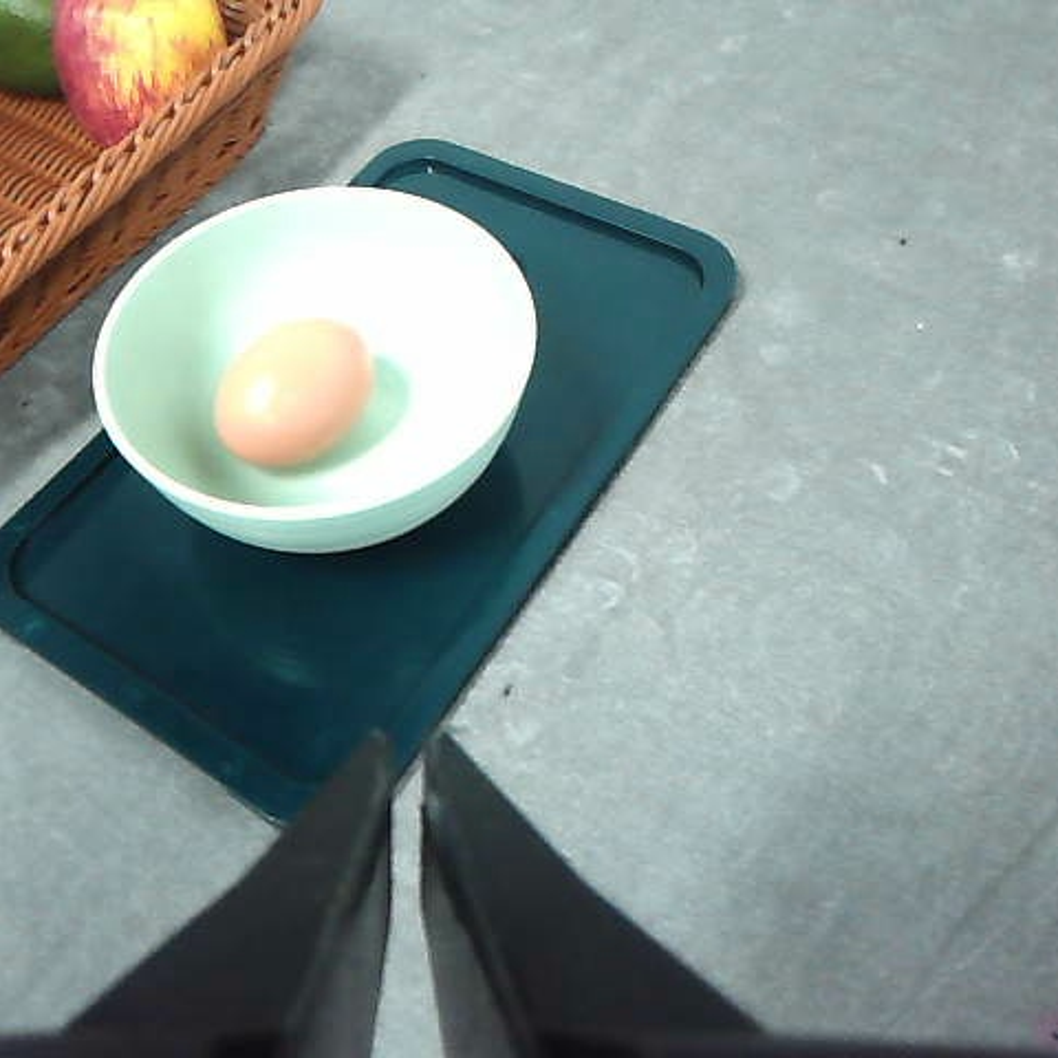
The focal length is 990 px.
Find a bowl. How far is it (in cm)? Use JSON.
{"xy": [393, 265], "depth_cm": 34.2}
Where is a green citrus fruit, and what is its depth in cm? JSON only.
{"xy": [1, 38], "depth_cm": 43.0}
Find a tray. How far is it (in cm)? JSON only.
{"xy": [256, 660], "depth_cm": 31.1}
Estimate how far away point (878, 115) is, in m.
0.424
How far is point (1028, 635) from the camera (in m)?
0.296
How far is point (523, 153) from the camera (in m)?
0.432
